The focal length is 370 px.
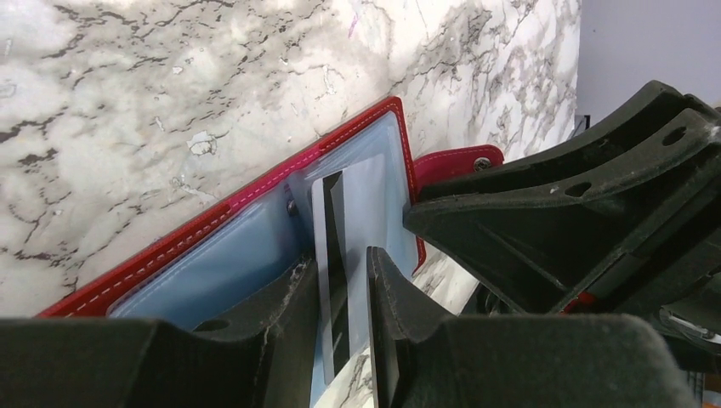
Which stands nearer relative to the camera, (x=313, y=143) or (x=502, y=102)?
(x=313, y=143)

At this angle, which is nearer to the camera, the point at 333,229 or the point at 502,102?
the point at 333,229

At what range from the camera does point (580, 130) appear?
558 mm

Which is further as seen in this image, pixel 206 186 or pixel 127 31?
pixel 206 186

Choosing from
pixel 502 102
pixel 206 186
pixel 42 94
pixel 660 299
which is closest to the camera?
pixel 42 94

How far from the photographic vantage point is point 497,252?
171 mm

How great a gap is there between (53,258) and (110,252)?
12 millimetres

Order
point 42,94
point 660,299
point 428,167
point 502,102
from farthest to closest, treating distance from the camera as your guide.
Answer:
1. point 502,102
2. point 428,167
3. point 660,299
4. point 42,94

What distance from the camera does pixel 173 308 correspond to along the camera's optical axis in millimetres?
109

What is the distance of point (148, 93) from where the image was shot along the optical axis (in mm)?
97

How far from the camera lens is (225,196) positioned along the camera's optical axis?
0.120m

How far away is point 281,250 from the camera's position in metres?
0.136

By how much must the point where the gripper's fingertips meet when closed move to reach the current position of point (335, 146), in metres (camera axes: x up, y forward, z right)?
(0.044, 0.004, -0.005)

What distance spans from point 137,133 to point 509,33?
0.283 metres

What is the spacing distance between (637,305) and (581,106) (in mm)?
513

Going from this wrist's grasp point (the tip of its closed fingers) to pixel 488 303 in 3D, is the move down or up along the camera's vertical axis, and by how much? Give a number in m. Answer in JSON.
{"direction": "down", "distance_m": 0.067}

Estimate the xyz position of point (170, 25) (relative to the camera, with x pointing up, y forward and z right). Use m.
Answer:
(0.049, 0.098, -0.052)

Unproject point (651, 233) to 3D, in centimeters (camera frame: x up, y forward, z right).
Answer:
(-0.9, 13.0, 10.2)

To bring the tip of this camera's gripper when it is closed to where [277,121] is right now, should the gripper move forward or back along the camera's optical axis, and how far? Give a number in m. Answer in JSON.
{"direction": "back", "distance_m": 0.018}

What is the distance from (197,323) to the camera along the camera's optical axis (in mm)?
115

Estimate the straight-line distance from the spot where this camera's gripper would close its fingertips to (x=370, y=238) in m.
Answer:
0.019

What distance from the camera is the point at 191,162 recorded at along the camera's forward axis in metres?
0.109

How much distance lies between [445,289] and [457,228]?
0.110 meters

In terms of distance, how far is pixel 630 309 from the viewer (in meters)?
0.143

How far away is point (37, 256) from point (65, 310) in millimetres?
15

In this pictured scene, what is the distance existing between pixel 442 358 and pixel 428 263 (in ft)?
0.685

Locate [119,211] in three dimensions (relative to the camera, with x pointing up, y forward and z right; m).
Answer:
(-0.001, 0.096, -0.065)
